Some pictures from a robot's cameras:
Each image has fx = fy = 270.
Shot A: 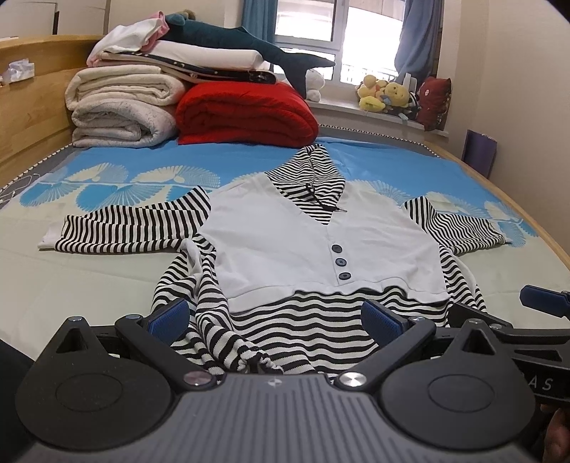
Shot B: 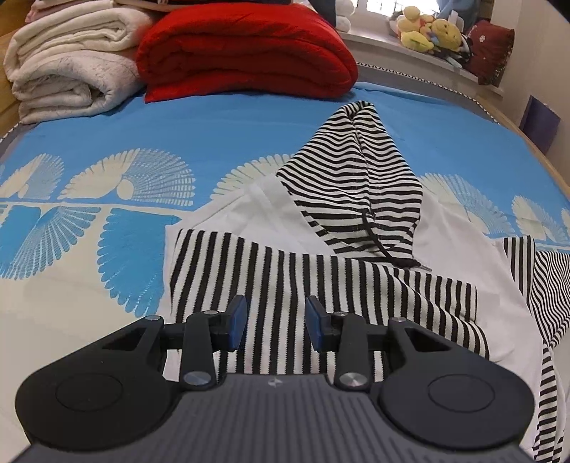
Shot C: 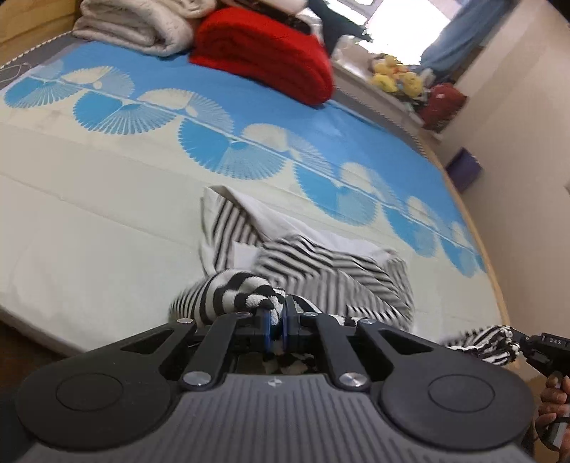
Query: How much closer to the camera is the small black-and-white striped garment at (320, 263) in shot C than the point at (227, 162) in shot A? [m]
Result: 0.399 m
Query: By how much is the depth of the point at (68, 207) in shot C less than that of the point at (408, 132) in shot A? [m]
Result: 1.120 m
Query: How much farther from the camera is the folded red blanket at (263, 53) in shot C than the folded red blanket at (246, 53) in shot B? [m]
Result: 0.265 m
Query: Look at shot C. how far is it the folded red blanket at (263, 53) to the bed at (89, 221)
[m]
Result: 0.808 m
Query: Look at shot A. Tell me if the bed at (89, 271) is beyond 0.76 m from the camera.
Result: no
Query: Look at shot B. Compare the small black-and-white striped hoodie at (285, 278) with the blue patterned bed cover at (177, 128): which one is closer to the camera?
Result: the small black-and-white striped hoodie
